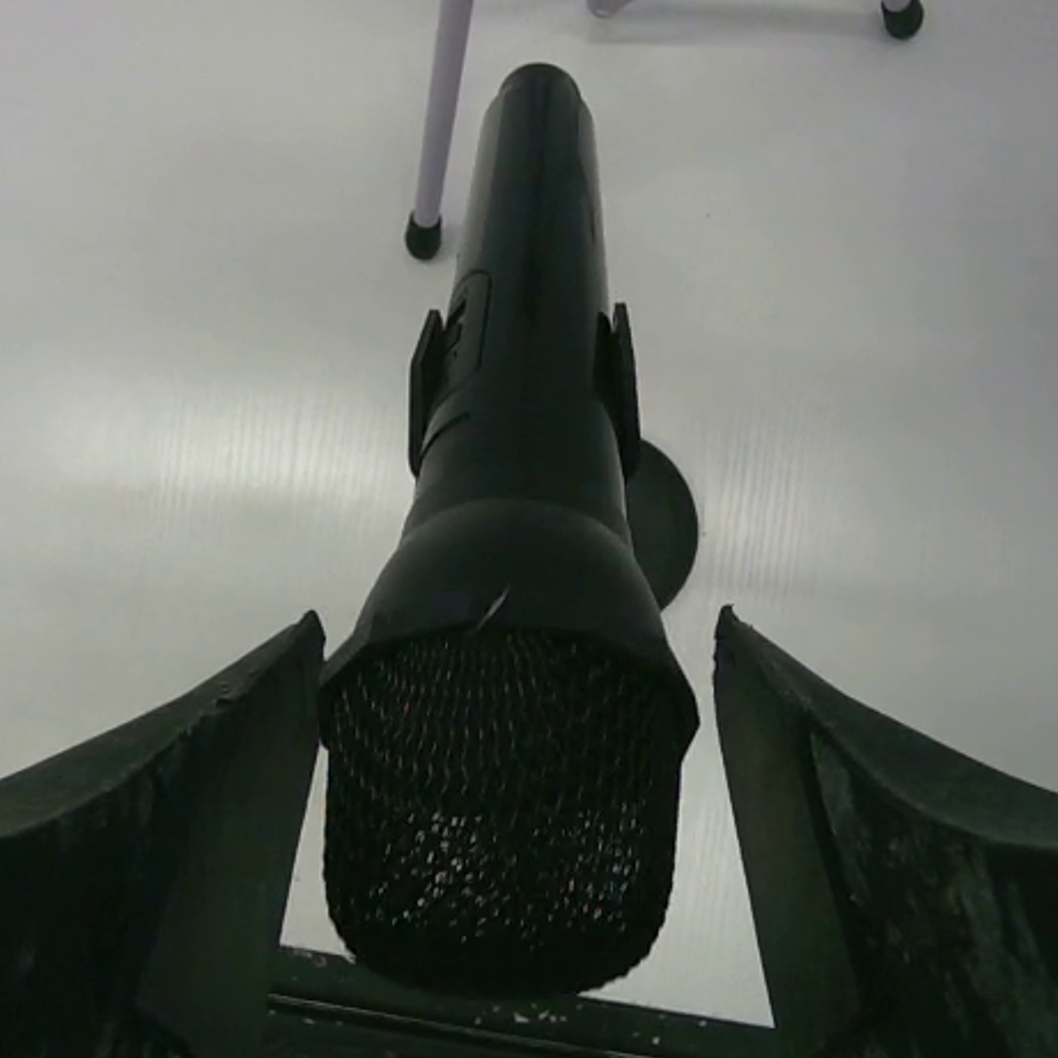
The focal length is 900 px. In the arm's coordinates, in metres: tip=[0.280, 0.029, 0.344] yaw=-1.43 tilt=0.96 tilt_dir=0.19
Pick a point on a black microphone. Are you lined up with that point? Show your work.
Black microphone: at (515, 652)
Spot straight below the gripper: (518, 638)
Error right in the image ≈ 0.006 m
Error up in the image ≈ 0.000 m
Image right, in the arm's axes = (cos(yaw), sin(yaw)) = (cos(-1.43), sin(-1.43)) = (0.140, -0.990)
Image up, in the arm's axes = (-sin(yaw), cos(yaw)) = (0.990, 0.140)
Move = error right × image right + error up × image up = 0.006 × (0.140, -0.990) + 0.000 × (0.990, 0.140) = (0.001, -0.006) m
Goal = tip + move = (0.280, 0.029) + (0.001, -0.006) = (0.281, 0.023) m
Length of the move = √(0.001² + (-0.006)²) = 0.006 m
Lined up (within 0.02 m)? 0.006 < 0.02, so yes
